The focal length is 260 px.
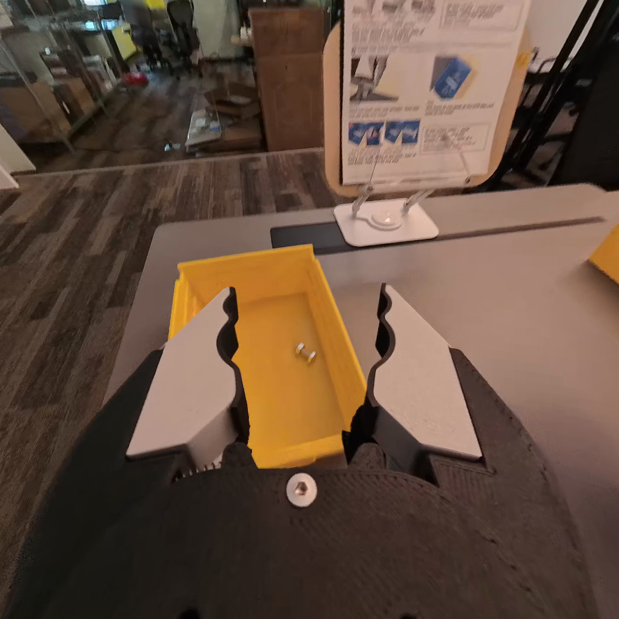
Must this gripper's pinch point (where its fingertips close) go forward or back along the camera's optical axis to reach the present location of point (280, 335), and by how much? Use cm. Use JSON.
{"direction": "forward", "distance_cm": 28.5}

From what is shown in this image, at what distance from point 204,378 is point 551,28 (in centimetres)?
616.4

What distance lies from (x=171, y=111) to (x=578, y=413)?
4792 mm

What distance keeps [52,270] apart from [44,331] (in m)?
0.506

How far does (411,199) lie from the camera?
24.80 inches

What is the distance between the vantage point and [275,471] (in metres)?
0.053

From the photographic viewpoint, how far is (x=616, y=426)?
0.351 meters

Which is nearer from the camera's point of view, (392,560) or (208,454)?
(392,560)

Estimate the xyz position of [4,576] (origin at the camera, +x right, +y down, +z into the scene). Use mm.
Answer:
(-906, 795, 772)

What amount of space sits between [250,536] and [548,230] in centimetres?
85.0

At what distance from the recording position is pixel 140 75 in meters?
4.373

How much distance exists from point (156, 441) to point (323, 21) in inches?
113.84

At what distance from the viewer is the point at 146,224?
1877 millimetres

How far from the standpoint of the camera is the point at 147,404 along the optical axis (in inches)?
2.81

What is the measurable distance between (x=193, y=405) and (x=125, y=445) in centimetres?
1.6

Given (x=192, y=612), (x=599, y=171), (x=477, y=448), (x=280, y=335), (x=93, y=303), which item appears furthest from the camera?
(x=93, y=303)

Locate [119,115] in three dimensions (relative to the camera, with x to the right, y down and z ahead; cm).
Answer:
(-249.9, -255.4, 342.1)

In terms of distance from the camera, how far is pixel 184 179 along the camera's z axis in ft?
7.537

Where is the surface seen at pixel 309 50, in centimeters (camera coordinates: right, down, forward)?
(0.4, -205.7, 206.0)

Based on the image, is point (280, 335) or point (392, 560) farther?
point (280, 335)

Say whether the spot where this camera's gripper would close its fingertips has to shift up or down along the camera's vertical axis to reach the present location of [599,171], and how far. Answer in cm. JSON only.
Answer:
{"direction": "up", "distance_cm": 45.5}

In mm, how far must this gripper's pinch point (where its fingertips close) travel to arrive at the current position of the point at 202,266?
305

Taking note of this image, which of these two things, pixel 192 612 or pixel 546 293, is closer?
pixel 192 612

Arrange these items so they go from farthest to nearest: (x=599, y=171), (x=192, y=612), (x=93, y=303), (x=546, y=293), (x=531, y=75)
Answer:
(x=531, y=75), (x=93, y=303), (x=599, y=171), (x=546, y=293), (x=192, y=612)

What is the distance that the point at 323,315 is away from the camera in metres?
0.396

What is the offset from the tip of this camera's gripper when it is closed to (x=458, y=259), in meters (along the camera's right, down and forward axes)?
(0.321, -0.094, 0.406)

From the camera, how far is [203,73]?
474.3 cm
